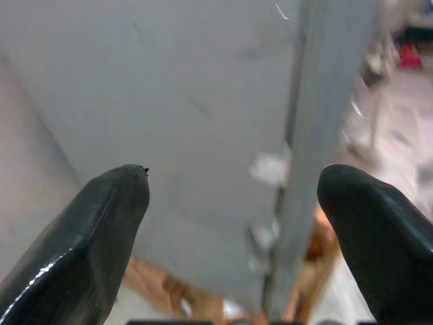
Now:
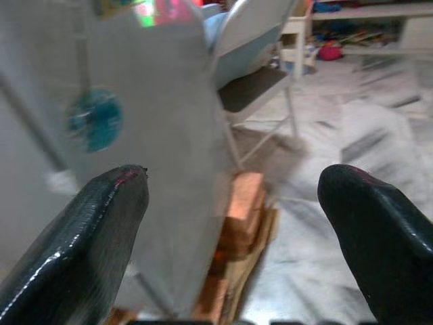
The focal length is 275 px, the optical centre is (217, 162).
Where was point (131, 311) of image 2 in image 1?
[220, 298]
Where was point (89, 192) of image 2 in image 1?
on the gripper
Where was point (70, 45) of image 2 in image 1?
out of view
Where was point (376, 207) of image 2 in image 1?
on the gripper
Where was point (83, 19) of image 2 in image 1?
out of view
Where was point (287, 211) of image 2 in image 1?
hidden
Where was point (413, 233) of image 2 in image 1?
on the gripper
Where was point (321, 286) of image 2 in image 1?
hidden
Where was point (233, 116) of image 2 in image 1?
hidden
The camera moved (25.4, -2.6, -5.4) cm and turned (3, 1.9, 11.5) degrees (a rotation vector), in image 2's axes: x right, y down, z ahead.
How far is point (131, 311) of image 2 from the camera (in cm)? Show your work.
Match in image 1: (220, 298)
Lens distortion: small
Corrected for the turn = (220, 298) rotated by (-3, -1.9, -11.5) degrees = (240, 314)
Parallax in x = 240 - 131 = 109 px
Pixels from centre = 240 - 217 = 23 px
Depth = (focal length * move right - pixels from centre * move ahead) / parallax = (275 * 25.4 - 23 * (-5.4)) / 109 = (6985 - (-124.2)) / 109 = 7109.2 / 109 = 65.2 cm
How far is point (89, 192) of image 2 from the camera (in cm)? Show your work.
Match in image 1: it moves with the camera, so can't triangulate
Depth: about 7.0 cm
